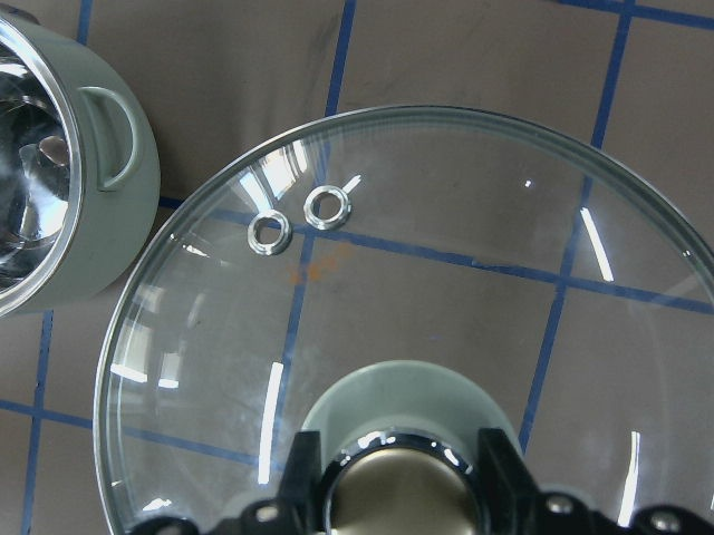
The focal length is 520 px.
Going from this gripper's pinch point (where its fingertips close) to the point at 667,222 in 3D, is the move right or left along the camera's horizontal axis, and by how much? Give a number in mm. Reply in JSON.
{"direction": "right", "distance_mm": 95}

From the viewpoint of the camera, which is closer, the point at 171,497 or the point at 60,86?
the point at 171,497

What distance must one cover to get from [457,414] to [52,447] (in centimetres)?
53.5

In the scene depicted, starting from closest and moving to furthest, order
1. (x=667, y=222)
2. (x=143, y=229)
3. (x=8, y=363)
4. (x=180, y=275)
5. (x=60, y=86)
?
(x=667, y=222), (x=180, y=275), (x=60, y=86), (x=143, y=229), (x=8, y=363)

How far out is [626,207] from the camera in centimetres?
18.3

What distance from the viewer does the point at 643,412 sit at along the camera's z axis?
436 millimetres

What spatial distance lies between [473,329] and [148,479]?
0.317m

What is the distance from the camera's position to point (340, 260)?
0.447 meters

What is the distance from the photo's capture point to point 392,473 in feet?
0.416

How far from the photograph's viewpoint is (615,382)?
0.444m

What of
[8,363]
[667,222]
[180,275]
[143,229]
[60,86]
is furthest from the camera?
[8,363]

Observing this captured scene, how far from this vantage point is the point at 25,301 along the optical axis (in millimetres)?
367

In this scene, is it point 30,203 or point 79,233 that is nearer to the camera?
point 79,233

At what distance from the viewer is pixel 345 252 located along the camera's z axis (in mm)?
447

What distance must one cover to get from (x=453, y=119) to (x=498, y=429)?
0.358ft

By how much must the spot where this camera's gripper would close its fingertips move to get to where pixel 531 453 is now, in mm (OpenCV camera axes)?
(139, 109, 301)

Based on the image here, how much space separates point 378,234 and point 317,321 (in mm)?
92

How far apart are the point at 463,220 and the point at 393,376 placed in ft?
0.932

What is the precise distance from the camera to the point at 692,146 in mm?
448

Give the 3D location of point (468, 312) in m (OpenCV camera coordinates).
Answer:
(0.093, 0.043, 0.460)

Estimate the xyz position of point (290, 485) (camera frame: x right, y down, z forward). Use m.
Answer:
(-0.018, 0.053, 0.123)

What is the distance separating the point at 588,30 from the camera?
443 millimetres

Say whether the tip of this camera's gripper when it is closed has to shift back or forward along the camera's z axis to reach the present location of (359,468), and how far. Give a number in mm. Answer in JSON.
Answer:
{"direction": "back", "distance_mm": 32}

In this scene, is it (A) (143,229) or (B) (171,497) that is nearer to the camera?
(B) (171,497)

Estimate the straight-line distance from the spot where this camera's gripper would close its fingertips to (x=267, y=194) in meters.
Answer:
0.110

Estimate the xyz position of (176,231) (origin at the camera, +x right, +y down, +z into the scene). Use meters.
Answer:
(-0.070, -0.012, 0.194)

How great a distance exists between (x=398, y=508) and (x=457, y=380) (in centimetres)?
4.2
